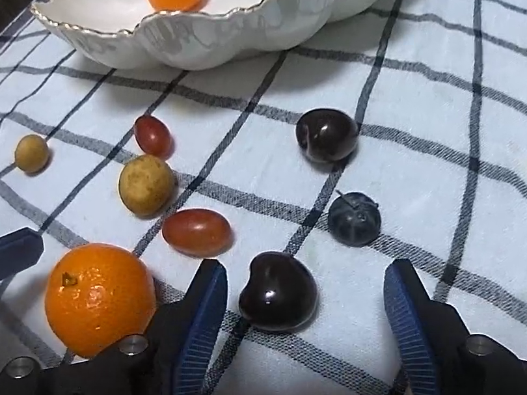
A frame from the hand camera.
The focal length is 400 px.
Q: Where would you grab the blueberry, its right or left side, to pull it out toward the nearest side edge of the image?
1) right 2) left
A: 1
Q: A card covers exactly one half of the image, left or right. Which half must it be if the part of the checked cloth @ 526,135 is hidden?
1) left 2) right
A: 2
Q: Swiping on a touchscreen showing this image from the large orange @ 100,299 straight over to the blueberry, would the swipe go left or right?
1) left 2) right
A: 2
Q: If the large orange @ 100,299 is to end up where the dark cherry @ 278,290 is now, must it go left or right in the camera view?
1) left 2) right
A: 2
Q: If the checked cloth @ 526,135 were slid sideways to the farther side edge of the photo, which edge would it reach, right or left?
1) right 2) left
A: 2
